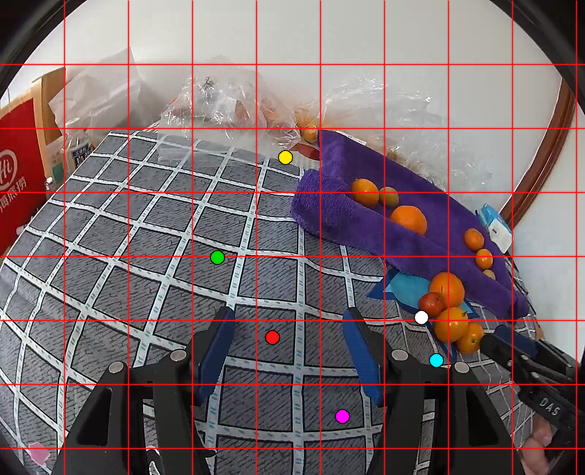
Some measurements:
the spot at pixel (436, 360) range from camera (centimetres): 14.0
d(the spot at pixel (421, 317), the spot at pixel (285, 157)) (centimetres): 25.3
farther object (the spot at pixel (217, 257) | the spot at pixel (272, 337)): spot at pixel (217, 257)
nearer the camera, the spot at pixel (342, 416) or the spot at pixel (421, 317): spot at pixel (342, 416)
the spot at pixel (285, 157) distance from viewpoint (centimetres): 28.7
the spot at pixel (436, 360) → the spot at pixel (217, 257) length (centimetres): 18.9
